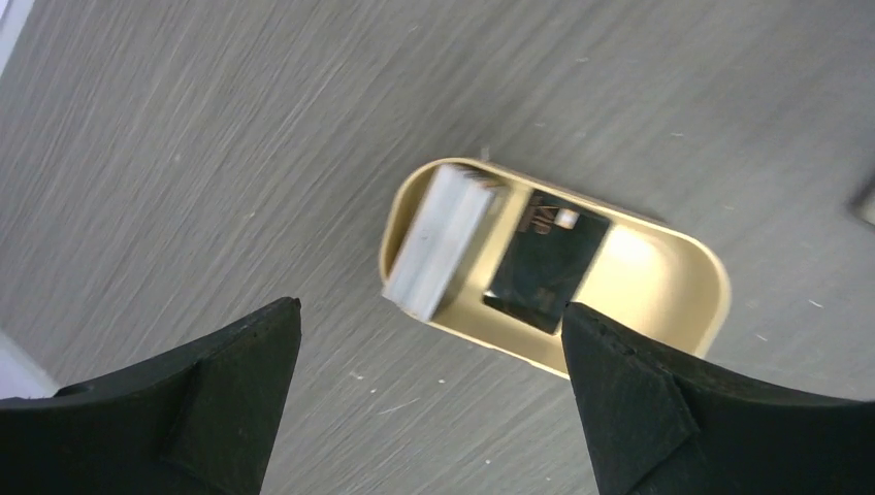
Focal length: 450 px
**Question:** Would the gripper's fingertips need to travel 100mm or less in a straight line to reach the tan tray @ (654, 284)?
**Answer:** No

**Question:** Would the black card @ (560, 232) need to move right to be level horizontally with the gripper, the gripper staying put?
**Answer:** No

**Question:** Does pushing the gripper 200mm ahead make its fingertips undershoot the black card @ (560, 232)?
**Answer:** No

